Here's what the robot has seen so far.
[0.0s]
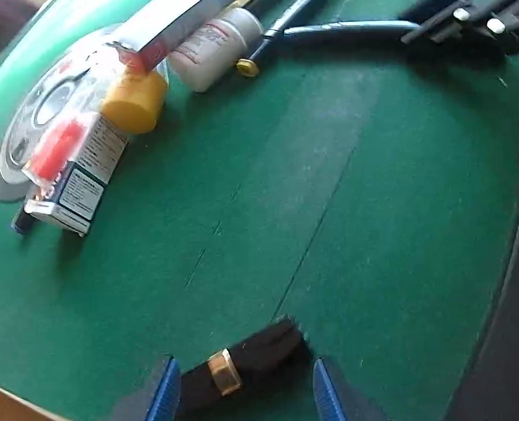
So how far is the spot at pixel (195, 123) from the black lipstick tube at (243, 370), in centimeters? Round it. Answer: 16 centimeters
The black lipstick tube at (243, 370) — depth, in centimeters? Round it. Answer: 13 centimeters
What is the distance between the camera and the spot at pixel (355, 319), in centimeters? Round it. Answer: 14 centimeters
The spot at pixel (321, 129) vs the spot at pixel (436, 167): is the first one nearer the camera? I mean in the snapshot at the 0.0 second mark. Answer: no
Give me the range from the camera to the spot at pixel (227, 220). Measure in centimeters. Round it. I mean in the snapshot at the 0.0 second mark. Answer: 18 centimeters
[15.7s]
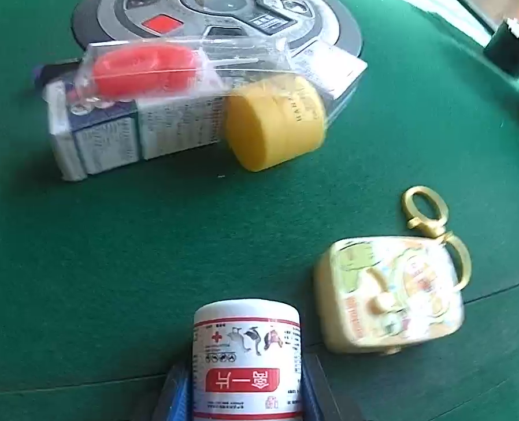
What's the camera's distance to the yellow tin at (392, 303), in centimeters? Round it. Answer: 12 centimeters
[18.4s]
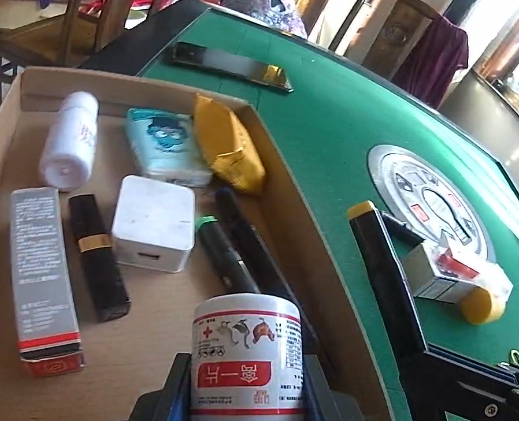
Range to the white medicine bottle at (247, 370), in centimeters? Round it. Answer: 9 centimeters
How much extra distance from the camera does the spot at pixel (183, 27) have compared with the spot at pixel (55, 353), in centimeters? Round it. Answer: 38 centimeters
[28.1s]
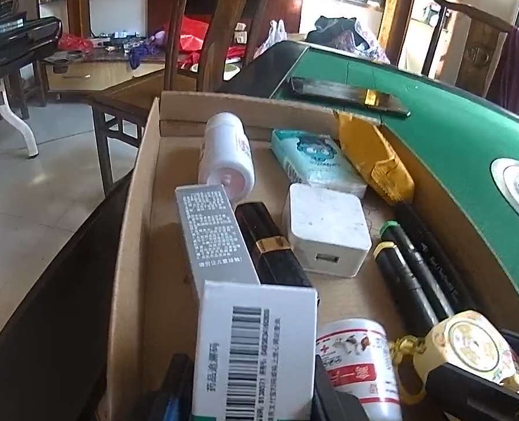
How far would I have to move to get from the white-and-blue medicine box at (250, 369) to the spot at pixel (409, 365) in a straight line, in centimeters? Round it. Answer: 9 centimeters
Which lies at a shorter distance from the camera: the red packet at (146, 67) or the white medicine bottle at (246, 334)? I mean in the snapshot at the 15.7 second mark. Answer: the white medicine bottle
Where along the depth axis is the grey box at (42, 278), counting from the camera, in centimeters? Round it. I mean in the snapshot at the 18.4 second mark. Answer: 13 centimeters
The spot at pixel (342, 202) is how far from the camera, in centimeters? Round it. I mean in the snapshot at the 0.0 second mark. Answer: 17 centimeters
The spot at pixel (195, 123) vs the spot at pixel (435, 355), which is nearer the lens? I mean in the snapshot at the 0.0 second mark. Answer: the spot at pixel (435, 355)
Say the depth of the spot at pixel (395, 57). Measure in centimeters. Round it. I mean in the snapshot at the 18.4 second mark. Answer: 125 centimeters
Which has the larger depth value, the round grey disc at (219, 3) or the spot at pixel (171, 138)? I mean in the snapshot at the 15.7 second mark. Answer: the round grey disc at (219, 3)
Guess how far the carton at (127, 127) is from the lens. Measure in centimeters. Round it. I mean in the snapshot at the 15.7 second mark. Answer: 14 centimeters
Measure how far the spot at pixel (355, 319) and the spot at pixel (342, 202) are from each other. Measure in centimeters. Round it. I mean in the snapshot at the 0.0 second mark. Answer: 6 centimeters
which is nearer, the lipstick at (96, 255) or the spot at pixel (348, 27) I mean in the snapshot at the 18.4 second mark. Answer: the lipstick at (96, 255)
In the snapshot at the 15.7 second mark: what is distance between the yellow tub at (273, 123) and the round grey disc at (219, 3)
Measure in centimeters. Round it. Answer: 17 centimeters
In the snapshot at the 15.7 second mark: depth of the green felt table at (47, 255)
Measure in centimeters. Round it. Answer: 13 centimeters
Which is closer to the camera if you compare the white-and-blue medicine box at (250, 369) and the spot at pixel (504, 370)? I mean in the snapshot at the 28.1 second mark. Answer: the white-and-blue medicine box at (250, 369)
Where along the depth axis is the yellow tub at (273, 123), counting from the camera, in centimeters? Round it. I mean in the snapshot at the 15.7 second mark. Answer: 14 centimeters
